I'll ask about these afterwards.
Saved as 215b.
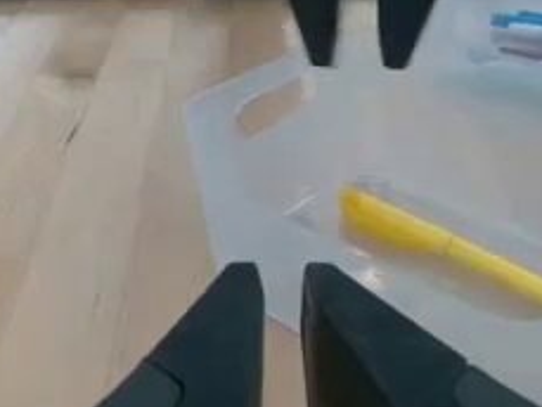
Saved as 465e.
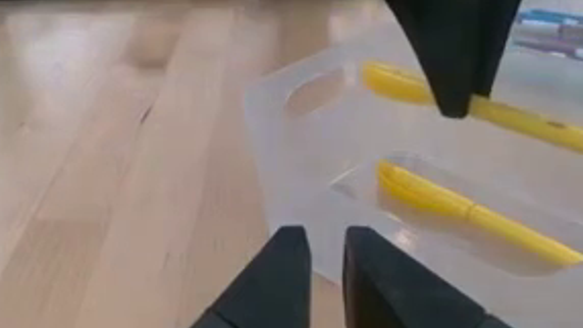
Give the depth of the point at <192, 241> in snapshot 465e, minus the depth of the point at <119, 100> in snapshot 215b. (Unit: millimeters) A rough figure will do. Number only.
-168
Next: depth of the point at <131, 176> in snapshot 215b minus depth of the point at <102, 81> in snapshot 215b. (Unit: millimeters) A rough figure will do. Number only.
-116
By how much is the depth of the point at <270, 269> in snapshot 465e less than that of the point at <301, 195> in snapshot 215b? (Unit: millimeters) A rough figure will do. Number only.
313
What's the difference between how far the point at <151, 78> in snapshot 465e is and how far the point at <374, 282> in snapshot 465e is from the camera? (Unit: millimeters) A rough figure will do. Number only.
458
